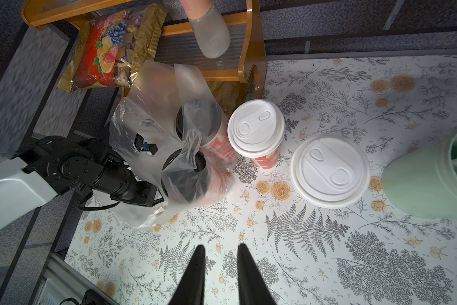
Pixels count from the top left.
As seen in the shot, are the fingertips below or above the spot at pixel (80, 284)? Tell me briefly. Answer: In the shot, the fingertips are above the spot at pixel (80, 284).
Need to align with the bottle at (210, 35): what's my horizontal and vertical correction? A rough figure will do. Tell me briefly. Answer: You'd go 2 cm left and 13 cm up.
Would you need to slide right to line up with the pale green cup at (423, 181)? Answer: yep
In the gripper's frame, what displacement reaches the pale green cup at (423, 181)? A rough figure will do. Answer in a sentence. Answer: Move the gripper 28 cm right, 5 cm down and 14 cm forward.
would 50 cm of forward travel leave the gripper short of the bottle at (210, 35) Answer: nope
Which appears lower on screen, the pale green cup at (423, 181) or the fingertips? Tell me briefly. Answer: In the shot, the fingertips appear lower than the pale green cup at (423, 181).
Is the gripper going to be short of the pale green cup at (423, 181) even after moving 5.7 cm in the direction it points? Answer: yep
